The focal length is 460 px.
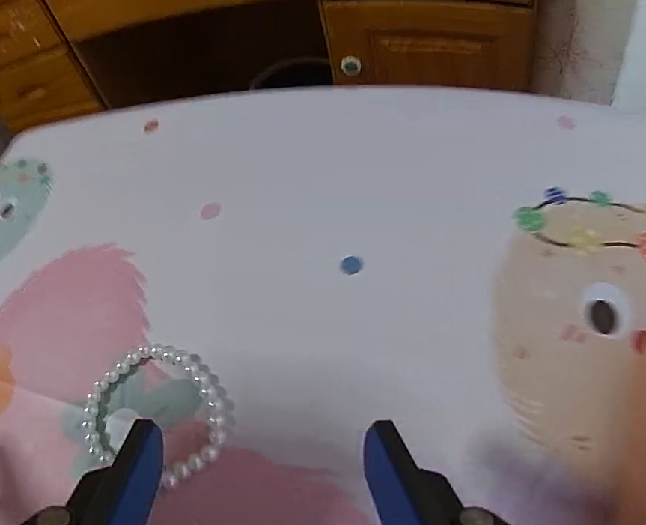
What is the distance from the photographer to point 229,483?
17.4 centimetres

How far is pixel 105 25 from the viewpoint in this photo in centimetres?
69.8

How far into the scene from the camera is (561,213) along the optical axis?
0.743 feet

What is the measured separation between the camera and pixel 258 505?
0.17 m

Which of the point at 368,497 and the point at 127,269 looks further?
the point at 127,269

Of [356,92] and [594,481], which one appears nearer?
[594,481]

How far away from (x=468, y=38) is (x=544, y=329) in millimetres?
615

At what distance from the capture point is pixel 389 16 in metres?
0.65

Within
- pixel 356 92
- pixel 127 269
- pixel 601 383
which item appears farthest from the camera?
pixel 356 92

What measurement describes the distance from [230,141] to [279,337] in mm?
148

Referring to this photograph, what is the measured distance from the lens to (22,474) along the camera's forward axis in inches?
7.20

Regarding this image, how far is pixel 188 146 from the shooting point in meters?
0.30

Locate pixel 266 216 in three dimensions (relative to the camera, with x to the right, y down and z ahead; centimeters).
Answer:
(-3.1, -2.6, 25.2)

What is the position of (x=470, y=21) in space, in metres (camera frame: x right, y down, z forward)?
(0.239, -0.378, 0.621)

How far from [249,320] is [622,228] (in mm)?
209

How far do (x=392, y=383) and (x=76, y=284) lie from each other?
0.19 meters

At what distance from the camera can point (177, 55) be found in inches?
40.41

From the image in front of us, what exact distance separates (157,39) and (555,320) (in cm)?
105.8

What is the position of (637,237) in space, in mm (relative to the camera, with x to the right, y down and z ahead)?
(176, -19, 212)

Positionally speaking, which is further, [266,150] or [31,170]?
[31,170]

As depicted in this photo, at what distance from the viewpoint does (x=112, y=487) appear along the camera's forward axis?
8.0cm

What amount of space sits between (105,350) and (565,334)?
230 millimetres

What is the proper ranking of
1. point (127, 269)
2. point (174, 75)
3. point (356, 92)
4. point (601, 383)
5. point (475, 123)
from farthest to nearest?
1. point (174, 75)
2. point (356, 92)
3. point (475, 123)
4. point (127, 269)
5. point (601, 383)
